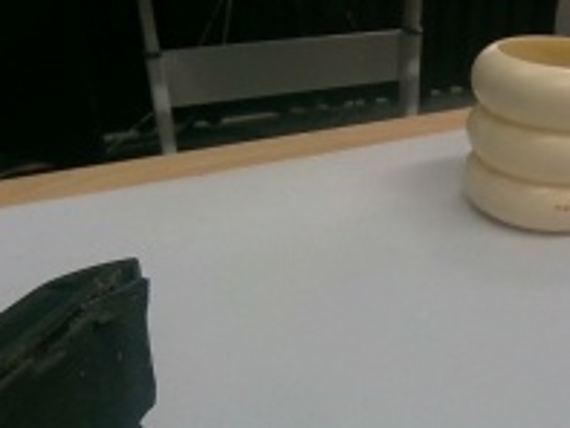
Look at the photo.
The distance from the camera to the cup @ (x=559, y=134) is 332 mm.
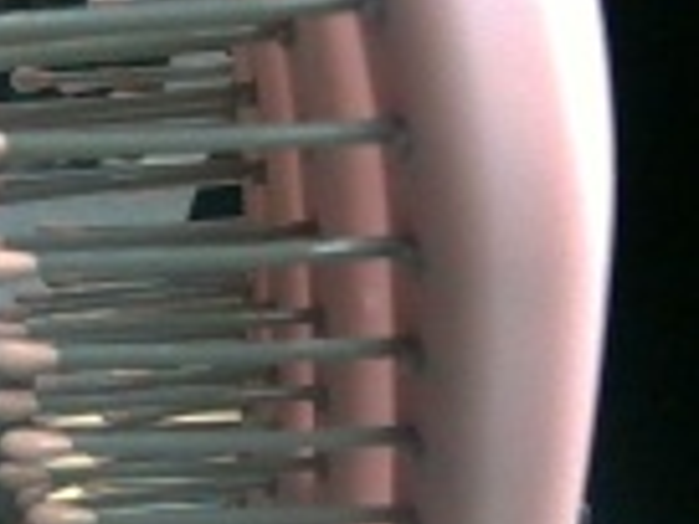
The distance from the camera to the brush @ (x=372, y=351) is 66 mm.
